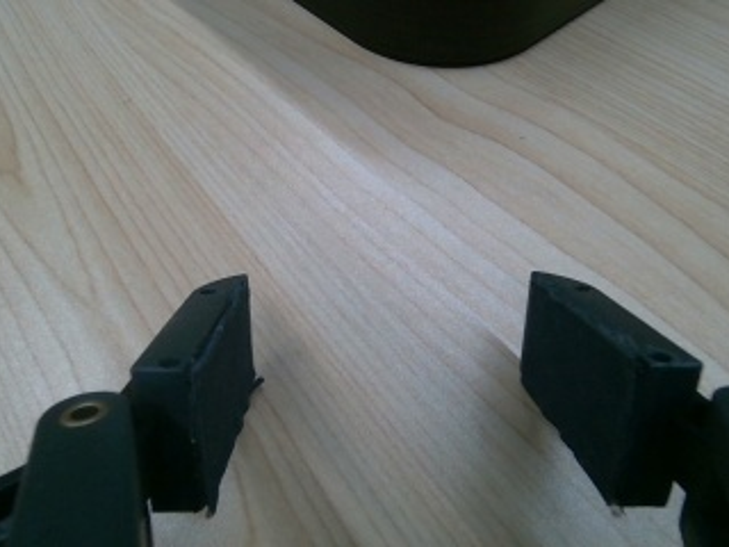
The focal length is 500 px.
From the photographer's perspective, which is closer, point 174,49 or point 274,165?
point 274,165

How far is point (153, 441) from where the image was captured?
63 mm

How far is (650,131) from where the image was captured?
148 millimetres

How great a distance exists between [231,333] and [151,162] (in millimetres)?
82

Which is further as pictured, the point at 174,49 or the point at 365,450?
the point at 174,49

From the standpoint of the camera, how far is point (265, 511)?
9.2 cm

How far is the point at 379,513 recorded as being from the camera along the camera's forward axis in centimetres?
9.3

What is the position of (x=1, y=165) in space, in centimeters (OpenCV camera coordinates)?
(-10.2, -3.1, 13.5)

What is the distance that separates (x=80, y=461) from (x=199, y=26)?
0.528ft

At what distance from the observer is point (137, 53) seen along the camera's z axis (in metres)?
0.16

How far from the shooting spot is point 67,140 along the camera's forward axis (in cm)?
14.0

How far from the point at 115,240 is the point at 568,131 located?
0.425 ft

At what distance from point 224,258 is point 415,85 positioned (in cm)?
8.3

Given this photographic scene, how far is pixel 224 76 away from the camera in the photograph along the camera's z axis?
0.16 m

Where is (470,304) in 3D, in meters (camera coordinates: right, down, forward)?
(0.025, 0.007, 0.116)

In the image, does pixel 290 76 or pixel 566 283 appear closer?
pixel 566 283

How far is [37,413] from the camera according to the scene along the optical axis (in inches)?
3.95

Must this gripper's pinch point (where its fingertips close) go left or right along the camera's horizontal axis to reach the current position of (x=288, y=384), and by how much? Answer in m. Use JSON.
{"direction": "left", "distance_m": 0.021}

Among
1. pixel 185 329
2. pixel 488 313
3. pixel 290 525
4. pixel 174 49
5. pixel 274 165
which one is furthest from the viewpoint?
pixel 174 49

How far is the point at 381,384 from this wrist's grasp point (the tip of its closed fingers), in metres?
0.02

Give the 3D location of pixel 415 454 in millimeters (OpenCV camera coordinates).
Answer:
(10, 36, 98)

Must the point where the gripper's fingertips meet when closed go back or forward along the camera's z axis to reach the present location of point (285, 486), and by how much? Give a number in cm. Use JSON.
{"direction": "back", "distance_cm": 1.8}

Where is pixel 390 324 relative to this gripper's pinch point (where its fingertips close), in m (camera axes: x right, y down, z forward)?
(0.001, 0.005, 0.000)

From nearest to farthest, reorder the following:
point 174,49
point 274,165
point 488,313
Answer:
point 488,313, point 274,165, point 174,49

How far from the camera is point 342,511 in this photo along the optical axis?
0.09 meters

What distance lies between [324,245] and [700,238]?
95mm

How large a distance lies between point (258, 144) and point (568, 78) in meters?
0.10
